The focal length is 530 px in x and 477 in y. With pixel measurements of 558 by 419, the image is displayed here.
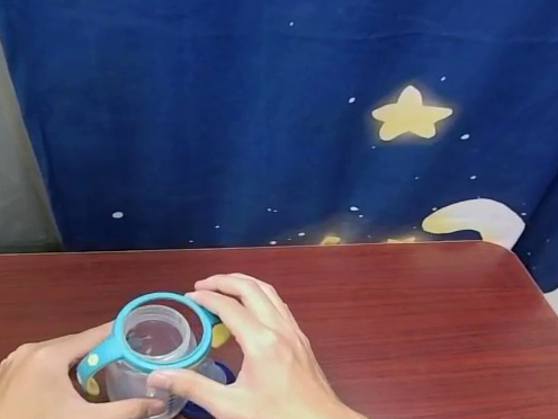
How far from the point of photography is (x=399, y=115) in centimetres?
57.0

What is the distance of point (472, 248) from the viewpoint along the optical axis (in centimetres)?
73.9

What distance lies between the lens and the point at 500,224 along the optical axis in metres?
0.71

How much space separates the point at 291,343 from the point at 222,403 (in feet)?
0.21

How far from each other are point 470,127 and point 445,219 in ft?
0.51

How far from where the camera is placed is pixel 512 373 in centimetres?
57.9

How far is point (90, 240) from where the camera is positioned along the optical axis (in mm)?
616

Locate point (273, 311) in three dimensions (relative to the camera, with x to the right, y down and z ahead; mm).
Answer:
(-4, 79, 368)

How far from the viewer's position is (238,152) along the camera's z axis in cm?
56.2

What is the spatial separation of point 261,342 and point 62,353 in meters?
0.14

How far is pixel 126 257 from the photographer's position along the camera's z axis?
635mm

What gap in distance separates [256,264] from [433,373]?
0.808 feet

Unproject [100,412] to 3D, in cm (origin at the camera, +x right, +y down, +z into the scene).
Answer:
(-12.4, 15.6, 35.3)

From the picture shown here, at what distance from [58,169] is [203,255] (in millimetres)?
209

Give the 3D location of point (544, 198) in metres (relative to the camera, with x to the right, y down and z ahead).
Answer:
(0.338, -0.015, 0.695)

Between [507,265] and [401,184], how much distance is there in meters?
0.21

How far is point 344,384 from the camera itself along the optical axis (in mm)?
538

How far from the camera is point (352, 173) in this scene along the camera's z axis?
0.62 meters
